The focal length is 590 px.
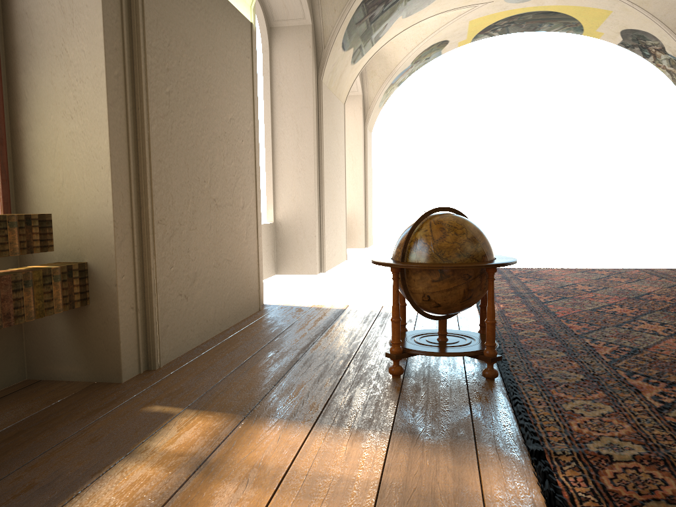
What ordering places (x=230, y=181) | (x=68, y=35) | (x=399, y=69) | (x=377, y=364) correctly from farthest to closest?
(x=399, y=69) > (x=230, y=181) > (x=377, y=364) > (x=68, y=35)

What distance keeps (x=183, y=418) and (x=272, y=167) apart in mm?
9020

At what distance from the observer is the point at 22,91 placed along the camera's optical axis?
4845 mm

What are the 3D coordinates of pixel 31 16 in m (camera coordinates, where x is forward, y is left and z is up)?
(4.76, 2.50, 2.03)

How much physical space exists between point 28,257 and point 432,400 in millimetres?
3567

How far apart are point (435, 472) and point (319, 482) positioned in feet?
2.10

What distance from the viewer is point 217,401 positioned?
4435 millimetres

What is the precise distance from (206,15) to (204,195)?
1.99 m

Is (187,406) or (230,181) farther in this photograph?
(230,181)

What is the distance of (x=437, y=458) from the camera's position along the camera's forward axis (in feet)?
11.1

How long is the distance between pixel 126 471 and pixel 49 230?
2.07 metres

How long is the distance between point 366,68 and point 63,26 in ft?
51.4

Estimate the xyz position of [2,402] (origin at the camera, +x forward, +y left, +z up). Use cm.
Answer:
(450, 257, -105)

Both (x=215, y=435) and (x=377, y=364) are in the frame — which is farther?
(x=377, y=364)

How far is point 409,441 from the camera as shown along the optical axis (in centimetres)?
364

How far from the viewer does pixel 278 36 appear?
1229 cm

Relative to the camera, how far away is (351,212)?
20.3 m

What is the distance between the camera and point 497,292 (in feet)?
31.3

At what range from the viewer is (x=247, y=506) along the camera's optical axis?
9.42 feet

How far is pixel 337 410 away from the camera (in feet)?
13.8

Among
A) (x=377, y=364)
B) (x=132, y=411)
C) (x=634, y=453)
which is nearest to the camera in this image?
(x=634, y=453)

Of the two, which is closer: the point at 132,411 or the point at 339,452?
the point at 339,452

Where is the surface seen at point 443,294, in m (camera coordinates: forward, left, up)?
(4.88, -0.88, -0.24)
